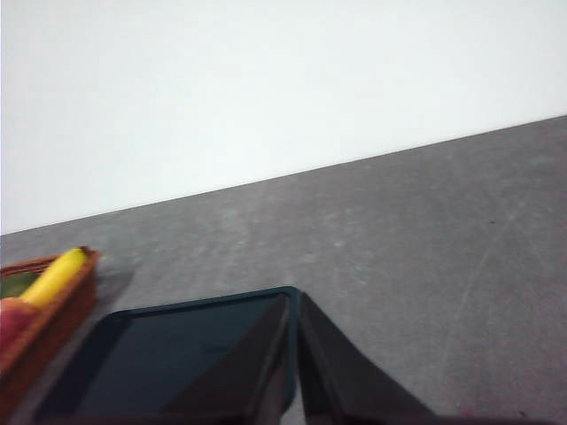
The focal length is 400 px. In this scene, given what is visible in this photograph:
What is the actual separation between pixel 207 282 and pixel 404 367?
28.4 centimetres

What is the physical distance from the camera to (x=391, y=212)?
21.98 inches

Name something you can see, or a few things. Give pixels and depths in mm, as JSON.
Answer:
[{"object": "dark tray", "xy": [168, 354], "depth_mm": 425}]

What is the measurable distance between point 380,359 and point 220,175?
1.726 feet

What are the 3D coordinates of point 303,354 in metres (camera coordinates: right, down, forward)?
(0.003, 0.037, 0.103)

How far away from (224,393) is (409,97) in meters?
0.681

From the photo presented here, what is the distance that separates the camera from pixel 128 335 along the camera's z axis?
473mm

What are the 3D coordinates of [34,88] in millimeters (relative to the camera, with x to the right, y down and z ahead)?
(-473, -228, 739)

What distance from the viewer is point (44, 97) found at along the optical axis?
2.448 feet

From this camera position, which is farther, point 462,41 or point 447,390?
point 462,41

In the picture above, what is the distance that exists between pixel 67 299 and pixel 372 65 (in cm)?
56.3

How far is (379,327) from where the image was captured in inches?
15.11

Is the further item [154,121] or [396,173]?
[154,121]

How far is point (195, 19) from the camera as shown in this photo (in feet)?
2.147

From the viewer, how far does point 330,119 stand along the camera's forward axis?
71.0 centimetres

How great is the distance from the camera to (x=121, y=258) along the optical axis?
25.83 inches

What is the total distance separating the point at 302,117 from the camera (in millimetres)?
713

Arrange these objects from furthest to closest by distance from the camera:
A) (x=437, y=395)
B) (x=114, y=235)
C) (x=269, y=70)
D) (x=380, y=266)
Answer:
(x=114, y=235) → (x=269, y=70) → (x=380, y=266) → (x=437, y=395)
